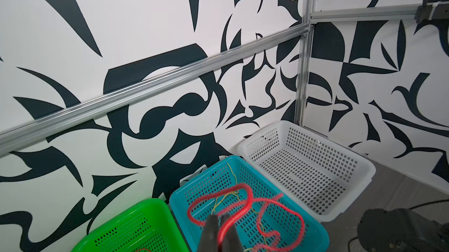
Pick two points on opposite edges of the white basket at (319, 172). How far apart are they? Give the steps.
Real size: about 35.7 cm
Opposite edges: (266, 126), (354, 200)
Size in pixels = sqrt((354 - 266)^2 + (200 - 126)^2) = 115 px
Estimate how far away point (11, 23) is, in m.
0.300
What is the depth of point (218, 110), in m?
0.632
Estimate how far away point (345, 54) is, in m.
0.658
